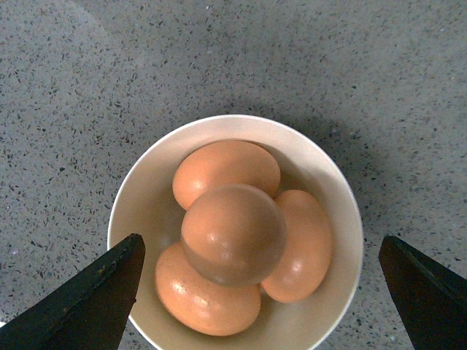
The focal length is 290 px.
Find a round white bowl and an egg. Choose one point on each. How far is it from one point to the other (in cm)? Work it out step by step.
Round white bowl: pixel (147, 211), depth ≈ 15.5 cm
Egg: pixel (300, 270), depth ≈ 13.6 cm
Gap in the image plane ≈ 8.2 cm
Depth gap = 15.5 − 13.6 = 1.9 cm
Total distance = √(gap in the image plane² + depth gap²) = √(8.2² + 1.9²) = 8.4 cm
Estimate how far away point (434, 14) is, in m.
0.210
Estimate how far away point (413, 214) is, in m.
0.183
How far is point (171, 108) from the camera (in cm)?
19.4
